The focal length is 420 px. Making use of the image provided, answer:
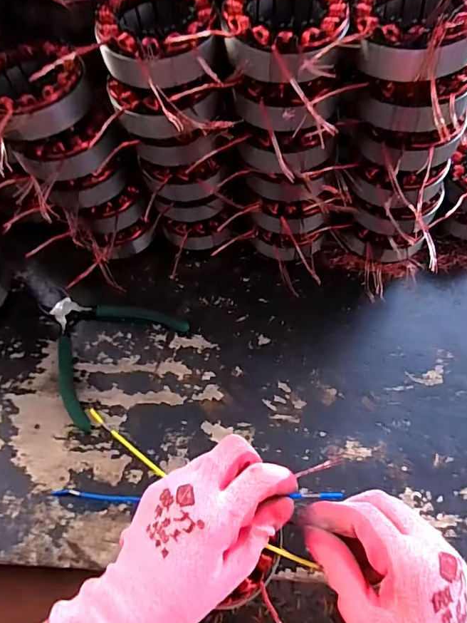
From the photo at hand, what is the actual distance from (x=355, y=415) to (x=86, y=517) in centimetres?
23.8

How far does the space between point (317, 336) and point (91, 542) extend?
0.260 meters

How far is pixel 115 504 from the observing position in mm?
345

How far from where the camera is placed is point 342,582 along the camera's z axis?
0.251 m

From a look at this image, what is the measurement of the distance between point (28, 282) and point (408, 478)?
41.9cm

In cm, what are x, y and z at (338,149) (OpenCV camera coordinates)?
(9.6, -14.7, 37.7)

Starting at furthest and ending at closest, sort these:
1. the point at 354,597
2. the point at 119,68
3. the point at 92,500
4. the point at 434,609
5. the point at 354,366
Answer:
the point at 354,366
the point at 92,500
the point at 119,68
the point at 354,597
the point at 434,609

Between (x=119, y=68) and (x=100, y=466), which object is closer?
(x=119, y=68)

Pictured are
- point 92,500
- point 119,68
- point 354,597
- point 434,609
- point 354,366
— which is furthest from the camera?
point 354,366

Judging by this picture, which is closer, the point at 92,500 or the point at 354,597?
the point at 354,597

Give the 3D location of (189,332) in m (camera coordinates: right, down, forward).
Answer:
(-0.044, 0.021, 0.420)

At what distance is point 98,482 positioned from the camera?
1.154 ft

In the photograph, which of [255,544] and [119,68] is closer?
[255,544]

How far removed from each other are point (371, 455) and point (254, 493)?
0.142 meters

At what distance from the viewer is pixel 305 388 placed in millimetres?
385

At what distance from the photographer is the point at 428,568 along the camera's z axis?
228mm

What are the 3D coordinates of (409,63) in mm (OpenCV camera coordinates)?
(118, -166, 274)

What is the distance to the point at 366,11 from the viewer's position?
279mm

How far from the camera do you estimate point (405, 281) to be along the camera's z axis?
434 millimetres

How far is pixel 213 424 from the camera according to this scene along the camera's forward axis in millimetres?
373

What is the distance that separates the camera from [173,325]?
0.423 meters

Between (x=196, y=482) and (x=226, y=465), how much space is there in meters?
0.021

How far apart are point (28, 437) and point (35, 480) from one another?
4.0 centimetres
